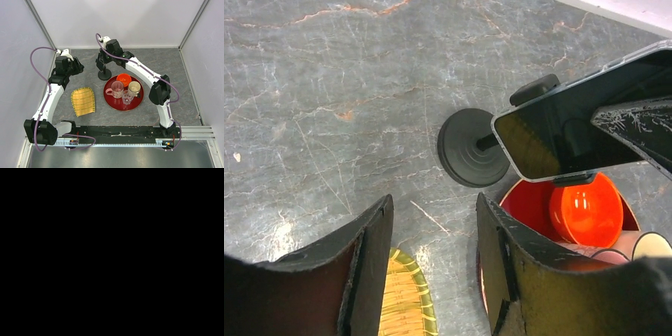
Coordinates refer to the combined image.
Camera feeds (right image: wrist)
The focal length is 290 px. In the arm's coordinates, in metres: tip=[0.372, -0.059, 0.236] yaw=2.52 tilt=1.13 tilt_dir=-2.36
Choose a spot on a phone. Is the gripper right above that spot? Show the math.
Phone: at (568, 130)
Going straight down, the gripper lands at: (375, 218)
Gap right in the picture ≈ 0.116 m
Gap up in the picture ≈ 0.060 m
Picture right, in the arm's axes = (cos(yaw), sin(yaw)) = (cos(2.52), sin(2.52)) = (-0.813, 0.582)
Picture up, in the arm's axes = (-sin(yaw), cos(yaw)) = (-0.582, -0.813)
Move = gap right * picture right + gap up * picture up = 0.116 * (-0.813, 0.582) + 0.060 * (-0.582, -0.813) = (-0.129, 0.019) m
New position = tip + move = (0.372, -0.059) + (-0.129, 0.019) = (0.243, -0.040) m
Distance to move = sqrt((-0.129)^2 + 0.019^2) = 0.130 m
Lined up (within 0.02 m)? 0.130 >= 0.02, so no
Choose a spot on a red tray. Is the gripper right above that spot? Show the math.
Red tray: at (523, 197)
Going straight down, the gripper lands at: (375, 218)
Gap right in the picture ≈ 0.212 m
Gap up in the picture ≈ 0.032 m
Picture right, in the arm's axes = (cos(yaw), sin(yaw)) = (cos(2.52), sin(2.52)) = (-0.813, 0.582)
Picture up, in the arm's axes = (-sin(yaw), cos(yaw)) = (-0.582, -0.813)
Move = gap right * picture right + gap up * picture up = 0.212 * (-0.813, 0.582) + 0.032 * (-0.582, -0.813) = (-0.191, 0.097) m
New position = tip + move = (0.372, -0.059) + (-0.191, 0.097) = (0.181, 0.038) m
Distance to move = sqrt((-0.191)^2 + 0.097^2) = 0.214 m
Lined up (within 0.02 m)? 0.214 >= 0.02, so no
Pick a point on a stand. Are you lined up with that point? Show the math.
Stand: at (471, 144)
Going straight down, the gripper lands at: (375, 218)
Gap right in the picture ≈ 0.122 m
Gap up in the picture ≈ 0.099 m
Picture right, in the arm's axes = (cos(yaw), sin(yaw)) = (cos(2.52), sin(2.52)) = (-0.813, 0.582)
Picture up, in the arm's axes = (-sin(yaw), cos(yaw)) = (-0.582, -0.813)
Move = gap right * picture right + gap up * picture up = 0.122 * (-0.813, 0.582) + 0.099 * (-0.582, -0.813) = (-0.157, -0.009) m
New position = tip + move = (0.372, -0.059) + (-0.157, -0.009) = (0.215, -0.068) m
Distance to move = sqrt((-0.157)^2 + (-0.009)^2) = 0.157 m
Lined up (within 0.02 m)? 0.157 >= 0.02, so no
